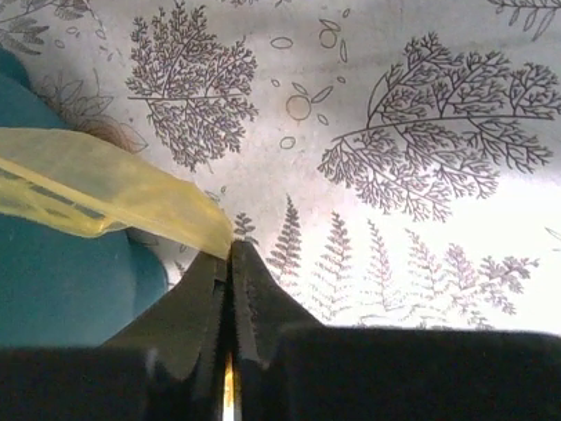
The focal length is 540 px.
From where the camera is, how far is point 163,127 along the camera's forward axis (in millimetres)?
213

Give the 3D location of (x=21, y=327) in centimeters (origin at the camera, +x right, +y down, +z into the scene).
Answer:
(-8.4, 3.8, 16.8)

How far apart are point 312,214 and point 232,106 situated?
49 millimetres

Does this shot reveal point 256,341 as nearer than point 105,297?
Yes

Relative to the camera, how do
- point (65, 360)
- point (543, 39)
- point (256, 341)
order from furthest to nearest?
point (543, 39)
point (256, 341)
point (65, 360)

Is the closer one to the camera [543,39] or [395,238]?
[543,39]

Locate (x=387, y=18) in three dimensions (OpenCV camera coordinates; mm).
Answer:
(32, -59, 165)

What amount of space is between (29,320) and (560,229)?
0.552 feet

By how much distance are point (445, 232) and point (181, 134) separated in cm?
10.4

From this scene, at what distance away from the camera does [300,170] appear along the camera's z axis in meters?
0.20

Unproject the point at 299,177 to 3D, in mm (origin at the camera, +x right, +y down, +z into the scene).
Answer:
(6, -12, 197)

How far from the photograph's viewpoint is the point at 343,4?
0.551 feet

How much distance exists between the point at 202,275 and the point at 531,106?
0.11 metres

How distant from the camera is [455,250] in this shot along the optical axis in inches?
7.23

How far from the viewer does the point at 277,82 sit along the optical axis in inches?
7.35

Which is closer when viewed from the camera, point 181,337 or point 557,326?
point 181,337

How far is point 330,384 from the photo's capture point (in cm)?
3.4

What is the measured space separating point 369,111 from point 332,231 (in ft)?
0.15

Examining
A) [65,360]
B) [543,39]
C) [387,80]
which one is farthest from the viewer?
[387,80]

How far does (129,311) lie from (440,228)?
121 millimetres

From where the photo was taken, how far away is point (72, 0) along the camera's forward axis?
20.8 cm

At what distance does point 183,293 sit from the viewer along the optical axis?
101 millimetres

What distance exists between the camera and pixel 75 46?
21.6 cm
